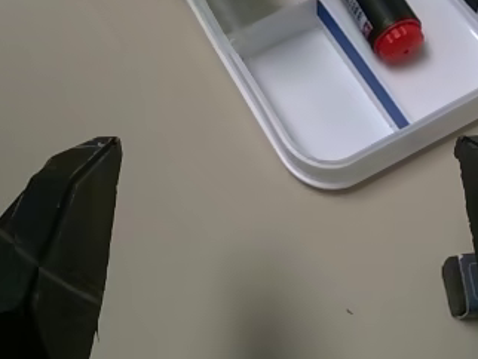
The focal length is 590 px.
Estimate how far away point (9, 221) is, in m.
0.09
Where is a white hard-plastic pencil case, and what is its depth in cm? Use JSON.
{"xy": [325, 132], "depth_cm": 19.5}
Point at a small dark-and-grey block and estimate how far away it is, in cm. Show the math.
Position in the image: (463, 288)
Edges: (455, 257), (473, 319)
Apparent size = √((473 − 455)² + (319 − 257)²) = 65 px
True size ≈ 1.7 cm
Depth = focal length × true size ÷ apparent size = 590 × 1.7 ÷ 65 = 15.4 cm
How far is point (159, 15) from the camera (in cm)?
23.0
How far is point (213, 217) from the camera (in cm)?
18.9
